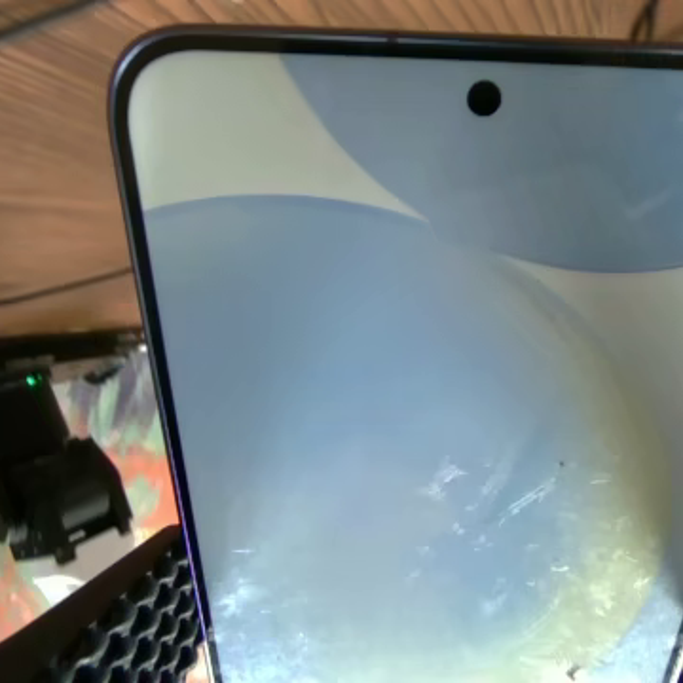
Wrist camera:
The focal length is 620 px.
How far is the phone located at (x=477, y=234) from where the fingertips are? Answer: about 5.4 centimetres
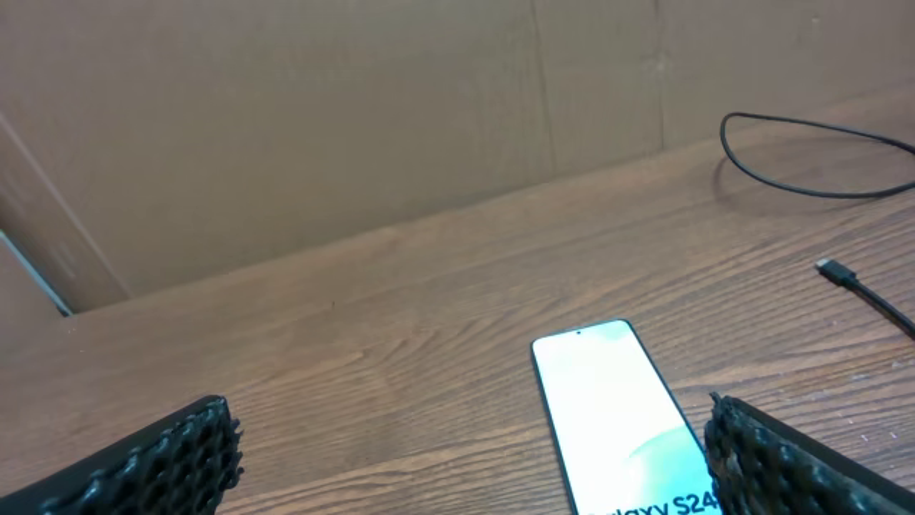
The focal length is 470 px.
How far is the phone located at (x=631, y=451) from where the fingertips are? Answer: about 20.0 centimetres
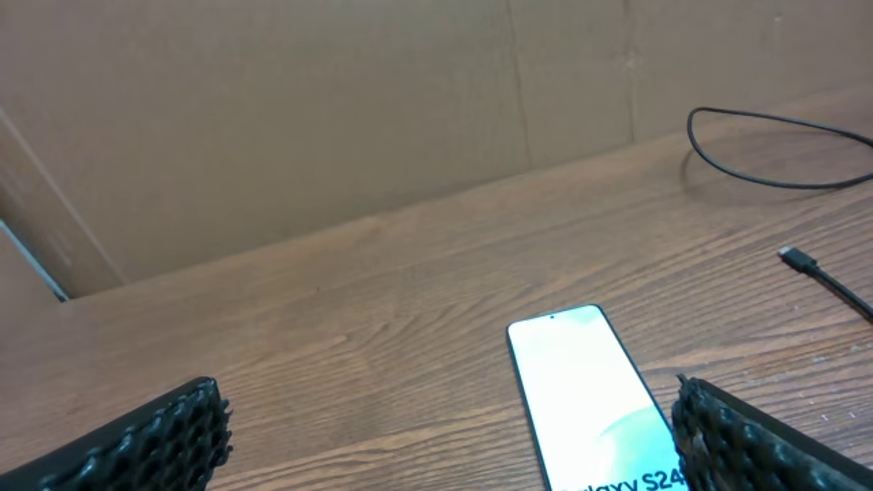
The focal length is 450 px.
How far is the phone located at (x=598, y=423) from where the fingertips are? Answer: about 20.2 centimetres
